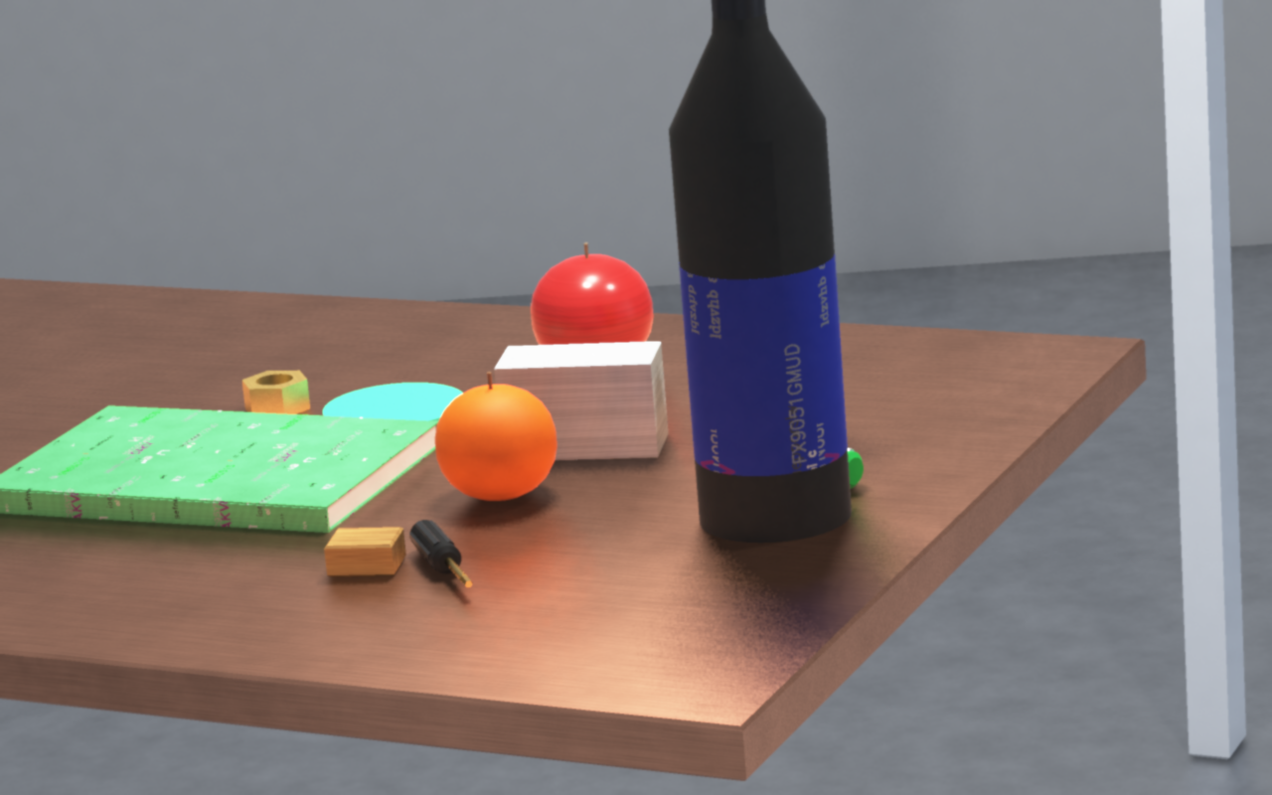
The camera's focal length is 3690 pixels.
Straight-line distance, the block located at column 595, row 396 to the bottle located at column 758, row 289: 0.7 feet.
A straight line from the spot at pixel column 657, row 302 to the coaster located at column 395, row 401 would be 9.3 feet long.
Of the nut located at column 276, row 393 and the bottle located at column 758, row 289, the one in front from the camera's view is the bottle.
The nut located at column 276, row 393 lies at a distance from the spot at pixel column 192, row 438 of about 0.3 feet.
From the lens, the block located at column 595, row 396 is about 7.3 feet away.
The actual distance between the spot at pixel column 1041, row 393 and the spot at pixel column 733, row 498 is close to 1.0 feet.
